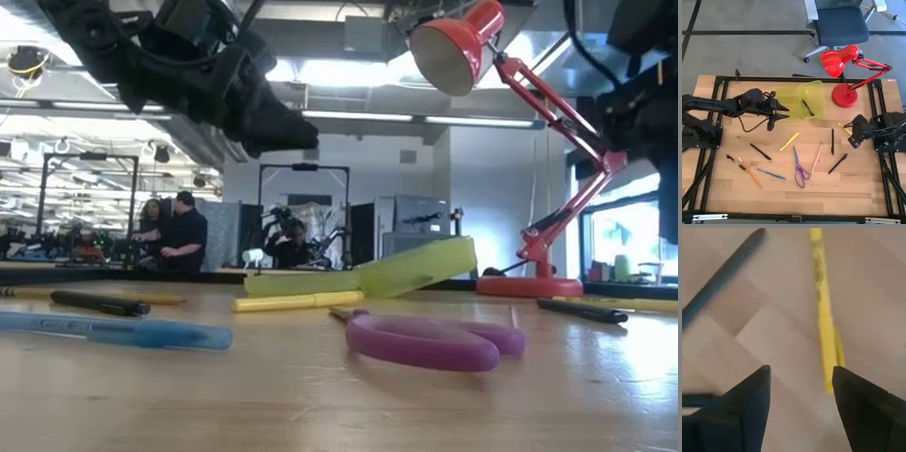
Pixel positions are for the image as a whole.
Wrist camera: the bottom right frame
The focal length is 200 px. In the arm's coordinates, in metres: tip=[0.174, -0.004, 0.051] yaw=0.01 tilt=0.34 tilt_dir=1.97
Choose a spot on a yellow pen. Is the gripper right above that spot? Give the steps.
Yellow pen: pixel (824, 321)
Going straight down, the gripper lands at: (805, 358)
Gap right in the picture ≈ 0.015 m
Gap up in the picture ≈ 0.031 m
Picture right, in the arm's axes = (cos(yaw), sin(yaw)) = (cos(0.01), sin(0.01)) = (1.000, 0.010)
Picture up, in the arm's axes = (-sin(yaw), cos(yaw)) = (-0.010, 1.000)
Move = gap right · picture right + gap up · picture up = 0.015 · (1.000, 0.010) + 0.031 · (-0.010, 1.000) = (0.015, 0.031) m
New position = tip + move = (0.174, -0.004) + (0.015, 0.031) = (0.189, 0.027) m
Distance to move = √(0.015² + 0.031²) = 0.034 m
Lined up (within 0.02 m)? 0.034 ≥ 0.02, so no
